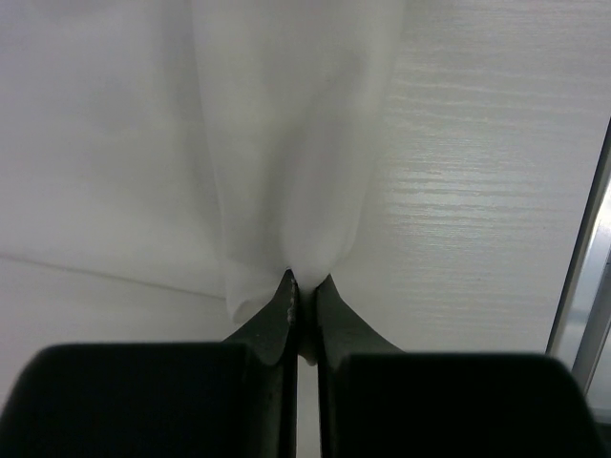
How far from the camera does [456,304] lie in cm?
16.6

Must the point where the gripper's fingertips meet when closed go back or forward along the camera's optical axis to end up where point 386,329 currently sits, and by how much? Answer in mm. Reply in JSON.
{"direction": "forward", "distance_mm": 24}

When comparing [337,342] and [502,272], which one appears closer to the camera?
[337,342]

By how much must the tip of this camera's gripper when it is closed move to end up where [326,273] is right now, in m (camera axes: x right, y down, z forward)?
(0.007, -0.002, -0.007)

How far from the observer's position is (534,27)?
0.127 m

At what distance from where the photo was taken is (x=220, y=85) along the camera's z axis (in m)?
0.139

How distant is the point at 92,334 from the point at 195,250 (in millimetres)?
78

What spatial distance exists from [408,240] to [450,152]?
39mm

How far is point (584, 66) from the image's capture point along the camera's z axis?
0.130 meters

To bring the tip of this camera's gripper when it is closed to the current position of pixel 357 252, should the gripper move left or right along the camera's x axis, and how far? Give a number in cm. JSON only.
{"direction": "right", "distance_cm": 2.2}

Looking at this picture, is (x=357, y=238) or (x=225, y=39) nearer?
(x=225, y=39)

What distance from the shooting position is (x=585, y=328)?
163 millimetres

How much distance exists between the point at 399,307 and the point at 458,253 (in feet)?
0.117

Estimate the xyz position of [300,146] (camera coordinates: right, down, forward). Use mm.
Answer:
(-4, -33, 146)

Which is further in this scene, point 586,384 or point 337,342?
point 586,384

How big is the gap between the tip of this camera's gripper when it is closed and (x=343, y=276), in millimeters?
23

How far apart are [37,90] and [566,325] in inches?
9.61

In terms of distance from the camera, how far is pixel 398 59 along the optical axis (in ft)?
0.439

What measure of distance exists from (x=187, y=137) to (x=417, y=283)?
115 millimetres

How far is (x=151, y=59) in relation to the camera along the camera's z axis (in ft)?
0.462

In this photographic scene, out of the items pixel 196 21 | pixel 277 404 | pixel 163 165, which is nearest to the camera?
pixel 277 404

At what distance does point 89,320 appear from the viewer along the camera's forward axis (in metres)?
0.187

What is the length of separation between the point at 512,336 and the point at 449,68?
0.393 feet

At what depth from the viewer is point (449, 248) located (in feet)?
0.514

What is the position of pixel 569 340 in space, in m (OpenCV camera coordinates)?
(0.116, 0.049, 0.166)

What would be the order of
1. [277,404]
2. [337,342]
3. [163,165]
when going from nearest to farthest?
1. [277,404]
2. [337,342]
3. [163,165]

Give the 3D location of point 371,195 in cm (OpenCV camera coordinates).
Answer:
(2.5, -1.4, 15.2)
